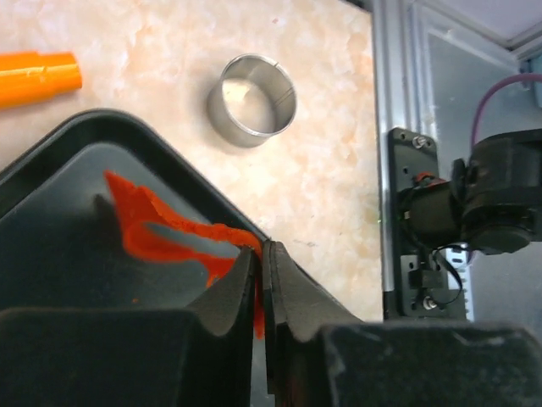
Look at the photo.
Operator: How far must the end effector move forward until its tips are level with the black tray seen at (22, 249)?
Robot: 0.044 metres.
Operator: By how much, and which way, is the black tray seen at (22, 249) off to the side of the gripper?
Robot: Left by 0.153 metres.
